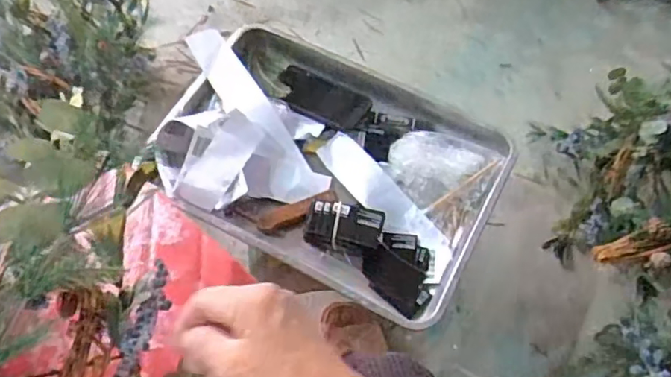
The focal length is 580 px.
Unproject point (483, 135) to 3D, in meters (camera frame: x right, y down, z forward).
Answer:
(0.236, -0.084, 0.932)

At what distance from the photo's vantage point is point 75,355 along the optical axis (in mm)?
409

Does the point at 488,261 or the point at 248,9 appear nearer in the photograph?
the point at 488,261

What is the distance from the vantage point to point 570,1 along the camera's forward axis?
1375mm

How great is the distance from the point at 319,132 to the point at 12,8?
62.7 cm

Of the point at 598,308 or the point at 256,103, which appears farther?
the point at 598,308

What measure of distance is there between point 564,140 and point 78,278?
944 mm

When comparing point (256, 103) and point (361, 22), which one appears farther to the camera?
point (361, 22)

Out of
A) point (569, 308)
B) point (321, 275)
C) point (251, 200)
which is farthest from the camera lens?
point (569, 308)

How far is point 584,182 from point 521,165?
126 mm

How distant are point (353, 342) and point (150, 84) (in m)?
0.696

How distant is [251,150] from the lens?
867mm

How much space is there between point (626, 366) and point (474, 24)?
0.806 metres

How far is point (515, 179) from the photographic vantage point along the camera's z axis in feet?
3.712

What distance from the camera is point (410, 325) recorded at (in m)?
0.767

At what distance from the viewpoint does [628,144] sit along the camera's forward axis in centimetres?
103.0

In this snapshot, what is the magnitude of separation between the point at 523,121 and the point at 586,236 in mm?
259

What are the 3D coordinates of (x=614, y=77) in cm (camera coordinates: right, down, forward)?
(50.3, -20.0, 105.3)

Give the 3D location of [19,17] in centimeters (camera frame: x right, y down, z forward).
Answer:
(-56.9, -30.8, 105.0)

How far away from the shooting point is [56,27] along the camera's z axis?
3.395 ft

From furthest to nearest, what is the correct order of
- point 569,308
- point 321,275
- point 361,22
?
point 361,22, point 569,308, point 321,275

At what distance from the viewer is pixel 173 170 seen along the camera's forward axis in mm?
868

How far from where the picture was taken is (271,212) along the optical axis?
867 mm
